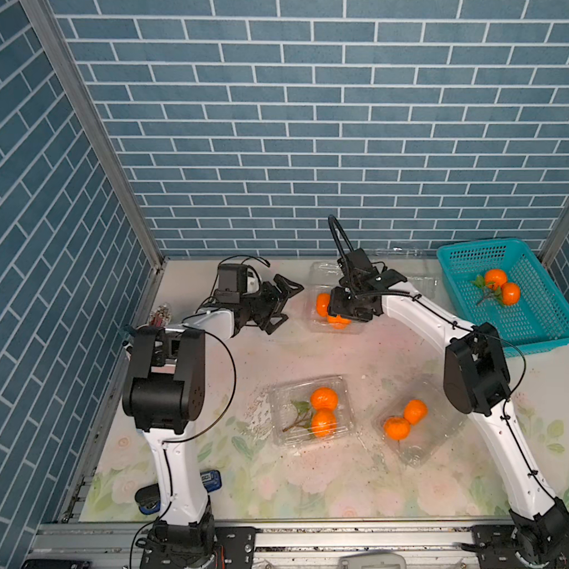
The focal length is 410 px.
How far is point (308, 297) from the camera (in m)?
1.12
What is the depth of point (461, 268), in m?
1.17
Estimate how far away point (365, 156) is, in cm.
101.4
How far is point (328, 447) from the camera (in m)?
0.88
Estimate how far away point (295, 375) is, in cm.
98.9
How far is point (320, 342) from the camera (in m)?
1.06
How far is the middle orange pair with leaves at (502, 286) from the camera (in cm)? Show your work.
True size: about 11.3 cm
Edges: (483, 274), (520, 297)
Size in pixels = sqrt((520 - 483)^2 + (297 - 274)^2) = 44 px
Distance from the camera = focal length * true size / size in pixels = 410 * 11.3 / 44 = 105.3 cm
